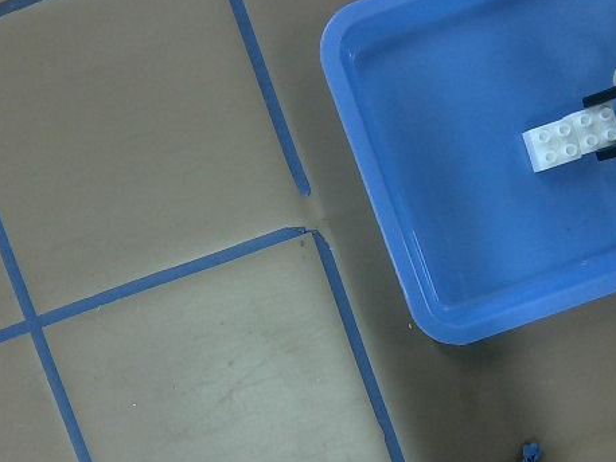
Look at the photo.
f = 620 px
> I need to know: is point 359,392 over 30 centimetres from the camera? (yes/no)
Yes.
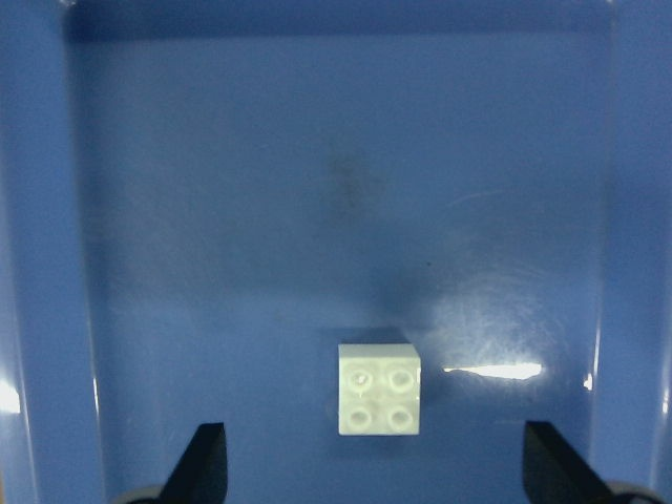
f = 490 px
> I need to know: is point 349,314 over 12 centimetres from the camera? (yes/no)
Yes.
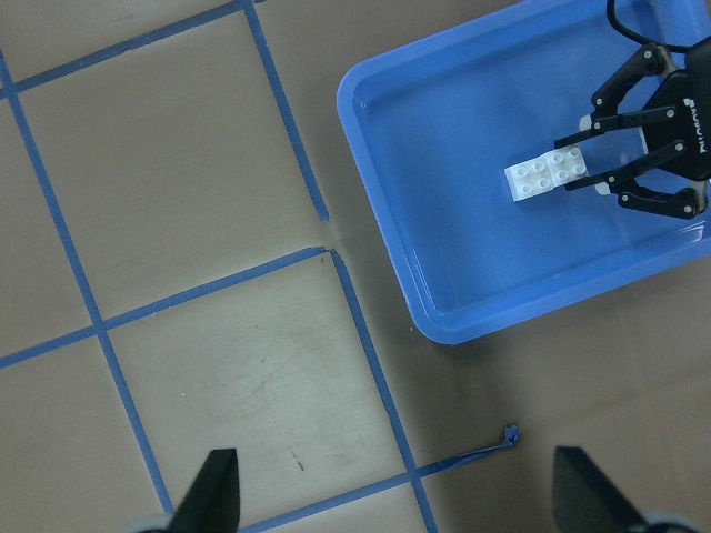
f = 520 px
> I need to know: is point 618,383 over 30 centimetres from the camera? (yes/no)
Yes.
